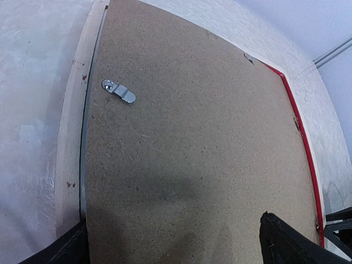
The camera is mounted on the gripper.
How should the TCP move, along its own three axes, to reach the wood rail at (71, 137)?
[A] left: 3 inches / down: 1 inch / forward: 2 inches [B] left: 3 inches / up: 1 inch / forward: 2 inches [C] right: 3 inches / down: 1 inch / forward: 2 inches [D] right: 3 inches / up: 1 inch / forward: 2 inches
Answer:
B
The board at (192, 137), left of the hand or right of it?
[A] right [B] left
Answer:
A
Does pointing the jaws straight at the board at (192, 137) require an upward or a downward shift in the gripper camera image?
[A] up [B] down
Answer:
A
